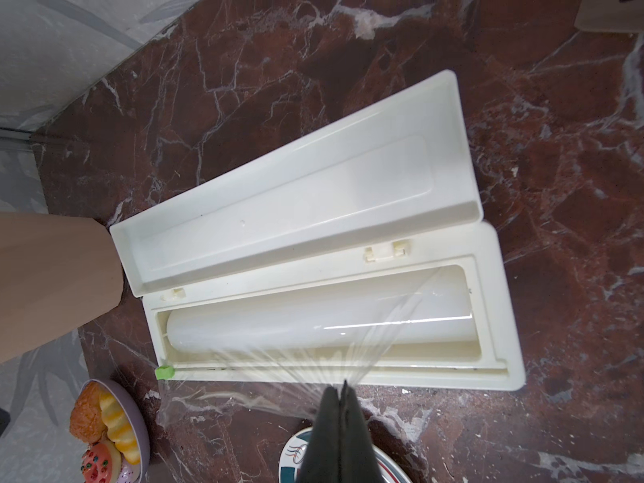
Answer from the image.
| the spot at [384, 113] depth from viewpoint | 150 mm |
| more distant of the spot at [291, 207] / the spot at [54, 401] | the spot at [54, 401] |
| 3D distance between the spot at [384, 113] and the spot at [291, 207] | 84 mm |
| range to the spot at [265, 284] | 218 mm |
